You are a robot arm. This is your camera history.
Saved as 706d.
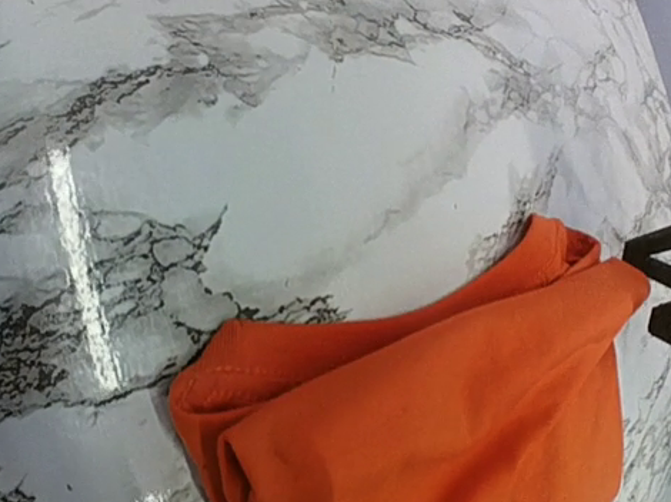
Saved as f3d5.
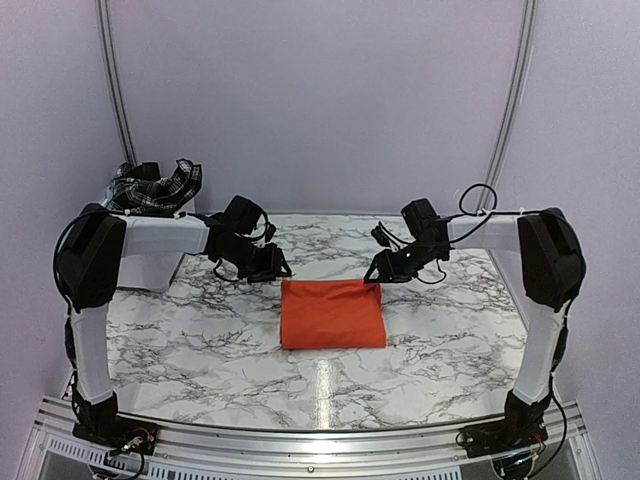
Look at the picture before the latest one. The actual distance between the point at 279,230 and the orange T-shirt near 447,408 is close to 8 cm.
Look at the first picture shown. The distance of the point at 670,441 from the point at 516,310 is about 41 cm.
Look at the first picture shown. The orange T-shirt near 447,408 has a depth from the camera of 15 cm.
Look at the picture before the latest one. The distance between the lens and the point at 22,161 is 12 cm.
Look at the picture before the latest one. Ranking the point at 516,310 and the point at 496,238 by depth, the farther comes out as the point at 496,238.
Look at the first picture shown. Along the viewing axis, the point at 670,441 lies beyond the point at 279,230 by 24 cm.
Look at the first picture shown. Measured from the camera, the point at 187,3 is 15 cm away.
